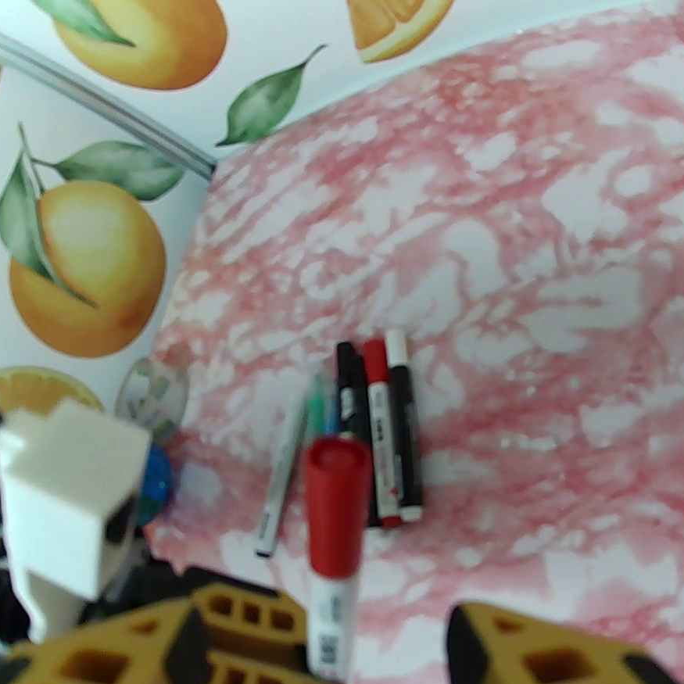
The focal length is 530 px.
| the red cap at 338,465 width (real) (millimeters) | 15 |
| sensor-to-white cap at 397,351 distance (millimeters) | 387 |
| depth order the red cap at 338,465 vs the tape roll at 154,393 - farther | tape roll |
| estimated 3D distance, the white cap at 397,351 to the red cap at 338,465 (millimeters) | 269 |
